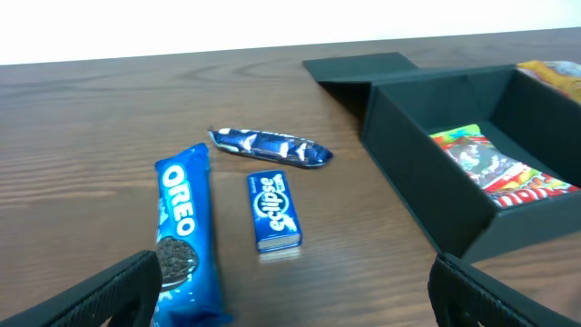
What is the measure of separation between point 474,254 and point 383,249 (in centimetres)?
7.2

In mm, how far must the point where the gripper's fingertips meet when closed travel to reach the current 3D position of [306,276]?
159

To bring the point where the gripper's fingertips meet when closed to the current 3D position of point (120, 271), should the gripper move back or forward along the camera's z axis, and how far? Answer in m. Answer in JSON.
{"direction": "back", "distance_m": 0.019}

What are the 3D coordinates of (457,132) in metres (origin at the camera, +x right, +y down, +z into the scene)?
(0.206, -0.039, 0.367)

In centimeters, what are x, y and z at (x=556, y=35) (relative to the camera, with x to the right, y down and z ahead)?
(62.1, -30.1, 68.9)

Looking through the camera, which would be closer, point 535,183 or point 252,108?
point 535,183

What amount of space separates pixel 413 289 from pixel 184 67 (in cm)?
48.2

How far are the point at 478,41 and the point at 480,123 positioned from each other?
0.362 meters

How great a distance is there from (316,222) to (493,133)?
0.286 meters

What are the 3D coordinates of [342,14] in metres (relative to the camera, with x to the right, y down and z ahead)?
(0.101, -0.302, 0.592)

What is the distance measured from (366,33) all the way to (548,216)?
51.9 cm

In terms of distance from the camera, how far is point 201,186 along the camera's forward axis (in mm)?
269

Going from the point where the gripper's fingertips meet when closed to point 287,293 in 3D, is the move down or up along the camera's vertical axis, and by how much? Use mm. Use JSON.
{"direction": "down", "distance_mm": 69}

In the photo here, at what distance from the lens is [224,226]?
0.905ft

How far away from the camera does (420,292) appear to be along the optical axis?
9.27 inches

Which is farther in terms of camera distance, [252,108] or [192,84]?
[192,84]

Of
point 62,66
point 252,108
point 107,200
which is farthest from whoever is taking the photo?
point 62,66

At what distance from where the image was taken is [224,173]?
12.88 inches

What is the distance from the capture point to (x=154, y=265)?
0.094 m

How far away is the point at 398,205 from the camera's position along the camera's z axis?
0.982 ft

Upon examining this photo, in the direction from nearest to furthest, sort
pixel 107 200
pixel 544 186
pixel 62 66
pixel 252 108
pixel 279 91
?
pixel 544 186, pixel 107 200, pixel 252 108, pixel 279 91, pixel 62 66

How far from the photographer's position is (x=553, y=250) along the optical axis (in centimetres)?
26.6

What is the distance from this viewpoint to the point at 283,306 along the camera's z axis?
0.224 meters

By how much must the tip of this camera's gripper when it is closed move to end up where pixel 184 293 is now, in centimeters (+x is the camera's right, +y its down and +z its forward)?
(-6.9, 5.0, 9.4)

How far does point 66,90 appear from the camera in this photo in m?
0.449

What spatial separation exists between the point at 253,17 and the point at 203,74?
158 mm
